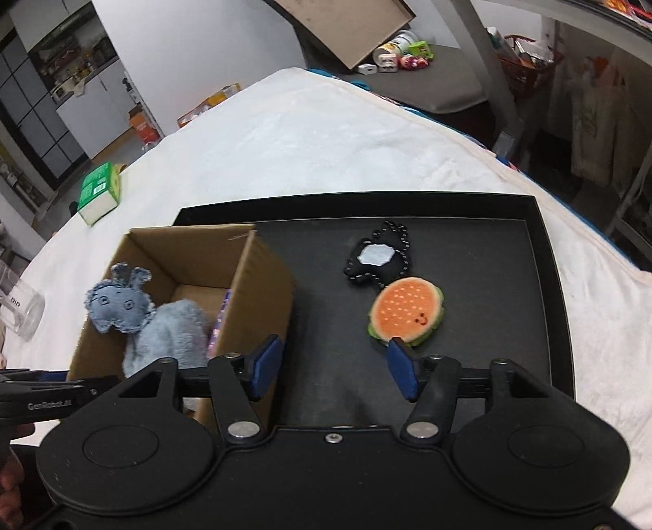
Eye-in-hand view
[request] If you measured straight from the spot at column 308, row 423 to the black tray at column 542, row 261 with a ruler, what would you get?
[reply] 9.7 inches
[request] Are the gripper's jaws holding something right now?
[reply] No, they're empty.
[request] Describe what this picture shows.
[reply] A black gripper with blue tips reaches over a table with a white cover, where a cardboard box holding a blue-grey soft toy sits beside a black tray with a round orange and green item and a black beaded item on it.
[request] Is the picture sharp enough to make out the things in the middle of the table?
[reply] Yes, the things in the middle of the table are clear and easy to make out.
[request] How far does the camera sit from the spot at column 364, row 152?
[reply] 14.9 inches
